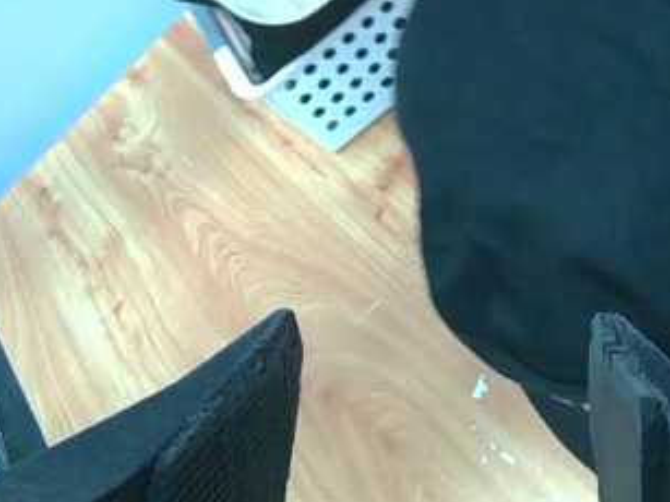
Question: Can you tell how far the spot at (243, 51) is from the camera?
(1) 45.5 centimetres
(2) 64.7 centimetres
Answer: 2

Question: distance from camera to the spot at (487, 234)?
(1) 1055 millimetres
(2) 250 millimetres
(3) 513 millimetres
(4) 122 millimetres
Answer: 2

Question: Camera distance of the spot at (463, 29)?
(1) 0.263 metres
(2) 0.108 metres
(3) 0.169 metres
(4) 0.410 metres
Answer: 1

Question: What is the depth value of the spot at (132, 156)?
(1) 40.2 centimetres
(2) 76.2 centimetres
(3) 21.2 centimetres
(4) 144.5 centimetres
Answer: 2

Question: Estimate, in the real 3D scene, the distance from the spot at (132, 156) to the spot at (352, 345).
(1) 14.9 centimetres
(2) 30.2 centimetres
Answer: 2

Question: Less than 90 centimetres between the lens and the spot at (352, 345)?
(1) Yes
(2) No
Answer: 1

